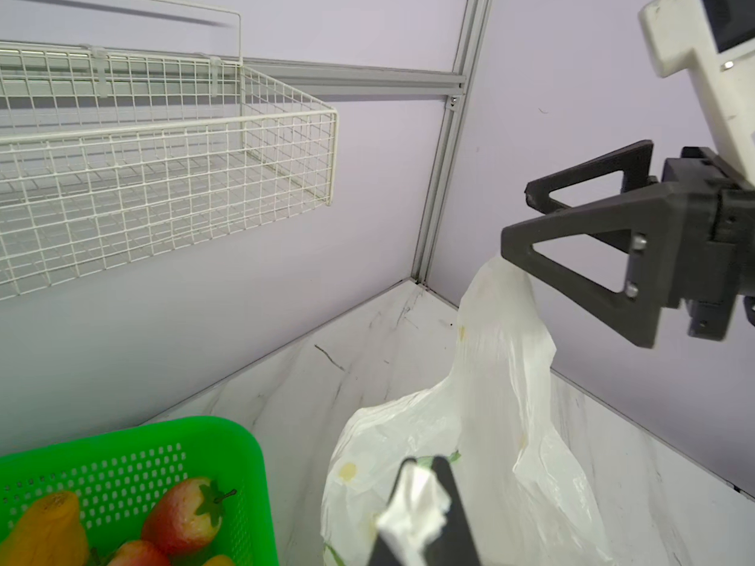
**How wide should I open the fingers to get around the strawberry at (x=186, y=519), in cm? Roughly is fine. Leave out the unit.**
6

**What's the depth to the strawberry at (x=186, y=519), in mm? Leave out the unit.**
368

